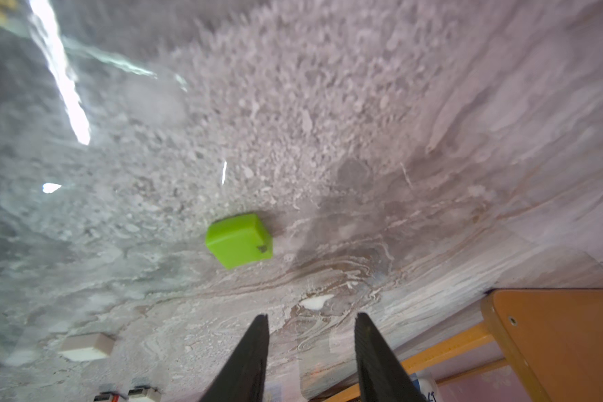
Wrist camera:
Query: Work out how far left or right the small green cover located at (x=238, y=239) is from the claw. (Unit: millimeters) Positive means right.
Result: -25
